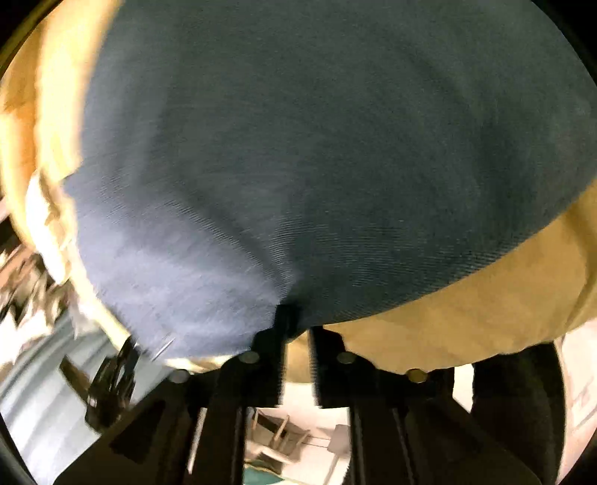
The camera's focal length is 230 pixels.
- Identify whichever of point (220, 107) and point (209, 227) lies farther from the camera.
[A] point (209, 227)
[B] point (220, 107)
- A
- How much distance lies between point (220, 107) and point (209, 227), point to point?
[A] 13.0 cm
[B] 2.9 cm
[C] 6.2 cm
- C
- Estimate how far from the lens point (411, 193) is.
[A] 8.5 cm
[B] 4.6 cm
[C] 15.8 cm
- A
- I want to know how far point (488, 231) is from the camera.
[A] 3.8 cm
[B] 5.4 cm
[C] 7.8 cm
[D] 11.1 cm
- C
- Estimate the distance from the camera to point (237, 388).
[A] 1.6 cm
[B] 6.1 cm
[C] 3.1 cm
- B
